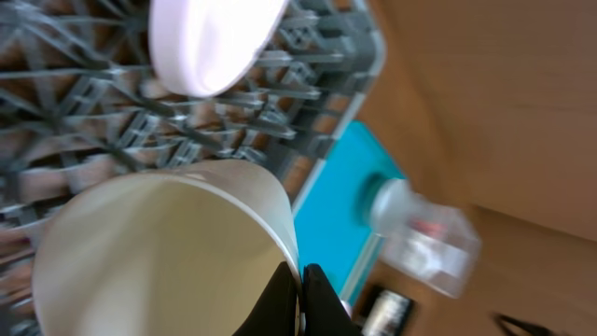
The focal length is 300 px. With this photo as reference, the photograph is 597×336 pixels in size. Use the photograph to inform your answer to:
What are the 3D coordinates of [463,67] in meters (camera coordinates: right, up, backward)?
(0.294, 0.182, -0.541)

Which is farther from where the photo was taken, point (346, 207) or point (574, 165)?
point (574, 165)

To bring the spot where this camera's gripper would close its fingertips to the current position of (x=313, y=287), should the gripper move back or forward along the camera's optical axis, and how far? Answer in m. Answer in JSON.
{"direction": "back", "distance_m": 0.021}

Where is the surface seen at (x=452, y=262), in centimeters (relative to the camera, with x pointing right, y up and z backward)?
(45.9, -28.1, -90.2)

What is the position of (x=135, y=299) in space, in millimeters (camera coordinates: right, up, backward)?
(-66, -52, -120)

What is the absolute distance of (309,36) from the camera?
15.58 inches

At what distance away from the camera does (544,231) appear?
3.331 feet

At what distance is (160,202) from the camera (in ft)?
0.427

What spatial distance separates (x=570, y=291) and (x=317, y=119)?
1059mm

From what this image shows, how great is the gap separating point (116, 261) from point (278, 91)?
289 mm

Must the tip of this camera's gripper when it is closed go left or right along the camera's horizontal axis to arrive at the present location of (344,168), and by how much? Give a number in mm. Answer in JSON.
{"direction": "right", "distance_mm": 81}

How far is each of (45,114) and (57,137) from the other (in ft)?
0.068

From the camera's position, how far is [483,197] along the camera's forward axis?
1046 mm

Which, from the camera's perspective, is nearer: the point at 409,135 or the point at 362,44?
the point at 362,44

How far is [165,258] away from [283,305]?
90 mm

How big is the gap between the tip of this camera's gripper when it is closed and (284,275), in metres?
0.015

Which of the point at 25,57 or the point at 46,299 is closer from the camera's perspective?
the point at 46,299

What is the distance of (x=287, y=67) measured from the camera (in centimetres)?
39.4

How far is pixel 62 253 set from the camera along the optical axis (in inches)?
3.77

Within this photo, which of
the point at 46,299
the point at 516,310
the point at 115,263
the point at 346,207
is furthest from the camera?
the point at 516,310

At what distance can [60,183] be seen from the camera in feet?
0.877

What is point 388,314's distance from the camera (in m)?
0.832

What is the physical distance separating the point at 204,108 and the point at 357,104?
179mm

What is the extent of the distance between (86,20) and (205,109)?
0.421ft

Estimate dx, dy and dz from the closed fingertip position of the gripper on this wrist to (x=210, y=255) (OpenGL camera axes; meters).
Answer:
(-0.043, -0.009, -0.053)

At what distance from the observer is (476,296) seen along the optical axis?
1.067 metres

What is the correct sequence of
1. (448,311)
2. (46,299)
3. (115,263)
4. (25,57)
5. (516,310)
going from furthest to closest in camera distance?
(448,311) → (516,310) → (25,57) → (115,263) → (46,299)
